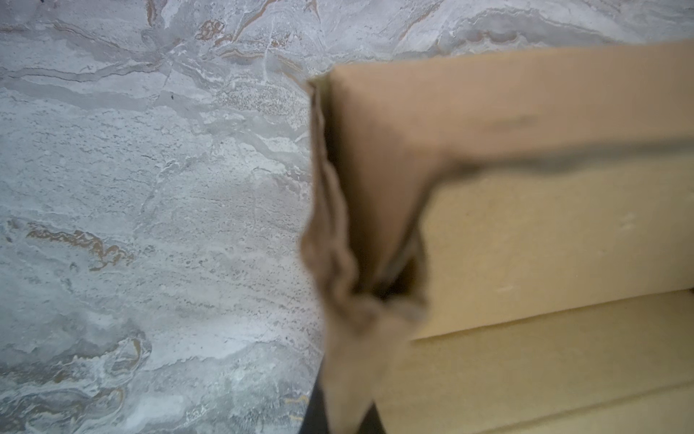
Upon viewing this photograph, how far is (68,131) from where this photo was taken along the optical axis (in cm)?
17.9

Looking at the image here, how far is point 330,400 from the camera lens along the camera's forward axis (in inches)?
2.73

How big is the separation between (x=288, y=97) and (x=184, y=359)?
0.19 metres

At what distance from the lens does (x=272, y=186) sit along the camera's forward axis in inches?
7.12

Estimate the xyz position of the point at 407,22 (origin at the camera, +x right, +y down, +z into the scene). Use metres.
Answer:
(0.061, -0.167, 0.217)

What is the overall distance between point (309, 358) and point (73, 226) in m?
0.18

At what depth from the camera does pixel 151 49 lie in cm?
19.5

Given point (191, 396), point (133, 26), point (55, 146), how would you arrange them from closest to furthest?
point (191, 396) → point (55, 146) → point (133, 26)

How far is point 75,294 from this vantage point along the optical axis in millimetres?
159

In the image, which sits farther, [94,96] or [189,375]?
[94,96]

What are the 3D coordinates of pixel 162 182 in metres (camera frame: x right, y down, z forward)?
(-0.128, -0.028, 0.176)

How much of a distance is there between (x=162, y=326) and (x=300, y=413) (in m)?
0.10

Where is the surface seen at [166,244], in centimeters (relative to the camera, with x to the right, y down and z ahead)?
(-12.0, 1.3, 16.8)

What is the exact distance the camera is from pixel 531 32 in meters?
0.22

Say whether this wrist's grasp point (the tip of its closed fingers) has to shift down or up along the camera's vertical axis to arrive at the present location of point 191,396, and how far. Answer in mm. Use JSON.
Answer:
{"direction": "down", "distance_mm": 51}

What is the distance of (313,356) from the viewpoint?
6.34 inches

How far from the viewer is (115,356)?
15.4 cm

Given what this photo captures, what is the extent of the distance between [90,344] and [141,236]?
2.69 inches

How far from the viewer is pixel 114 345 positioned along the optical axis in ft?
0.51

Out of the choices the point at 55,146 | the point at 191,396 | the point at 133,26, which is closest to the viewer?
the point at 191,396

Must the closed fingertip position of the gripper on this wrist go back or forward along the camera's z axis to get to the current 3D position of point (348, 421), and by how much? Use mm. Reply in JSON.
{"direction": "back", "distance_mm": 30}

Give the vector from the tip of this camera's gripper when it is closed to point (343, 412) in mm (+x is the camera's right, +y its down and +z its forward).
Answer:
(2, -2, -27)

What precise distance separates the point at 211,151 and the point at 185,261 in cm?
7.7

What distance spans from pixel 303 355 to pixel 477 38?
0.937 feet

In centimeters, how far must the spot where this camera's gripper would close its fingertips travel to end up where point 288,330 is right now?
7.8

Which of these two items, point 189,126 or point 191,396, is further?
point 189,126

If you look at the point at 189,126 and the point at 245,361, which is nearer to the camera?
the point at 245,361
